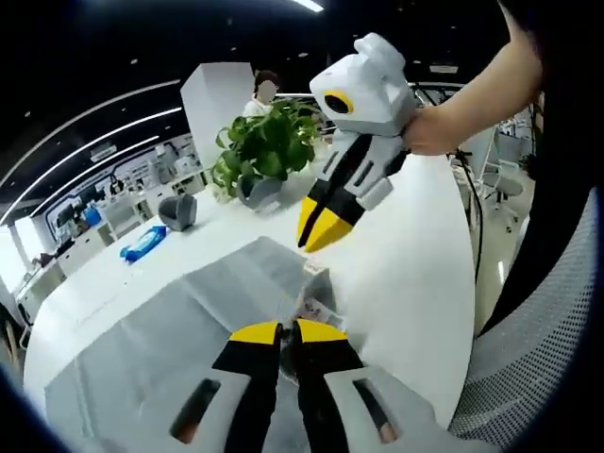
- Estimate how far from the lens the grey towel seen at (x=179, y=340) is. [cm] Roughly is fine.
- 20 cm
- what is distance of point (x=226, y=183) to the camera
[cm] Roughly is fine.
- 61 cm
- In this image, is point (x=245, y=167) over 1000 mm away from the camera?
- No
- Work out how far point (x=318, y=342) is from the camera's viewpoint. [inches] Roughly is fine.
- 3 in
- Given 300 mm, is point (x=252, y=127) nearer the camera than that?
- No
